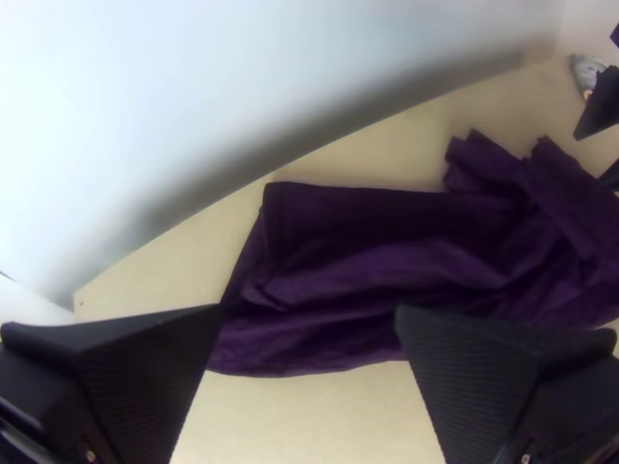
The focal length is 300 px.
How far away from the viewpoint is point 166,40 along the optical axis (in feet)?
1.095

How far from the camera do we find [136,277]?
34.5cm

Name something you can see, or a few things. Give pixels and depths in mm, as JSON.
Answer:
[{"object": "shirt", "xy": [380, 249], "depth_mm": 245}]

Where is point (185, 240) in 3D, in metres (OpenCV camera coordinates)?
(-0.157, 0.010, 0.353)

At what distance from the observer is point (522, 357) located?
0.043 meters

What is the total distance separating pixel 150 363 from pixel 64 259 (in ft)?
2.537

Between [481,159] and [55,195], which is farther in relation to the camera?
[55,195]

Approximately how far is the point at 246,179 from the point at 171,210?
0.606 ft

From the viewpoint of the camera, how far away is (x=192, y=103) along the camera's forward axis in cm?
44.3

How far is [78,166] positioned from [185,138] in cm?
22.0

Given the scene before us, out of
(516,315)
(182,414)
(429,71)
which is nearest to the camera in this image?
(182,414)

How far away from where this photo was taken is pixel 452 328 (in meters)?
0.068

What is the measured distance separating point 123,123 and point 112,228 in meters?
0.275

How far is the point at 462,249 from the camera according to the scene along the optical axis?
22.7cm

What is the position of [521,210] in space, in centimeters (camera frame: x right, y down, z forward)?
(21.5, -2.2, 24.5)

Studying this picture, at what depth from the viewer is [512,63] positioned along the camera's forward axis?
24.30 inches

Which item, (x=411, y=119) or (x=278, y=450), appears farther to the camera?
(x=411, y=119)

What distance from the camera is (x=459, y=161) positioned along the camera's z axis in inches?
11.10
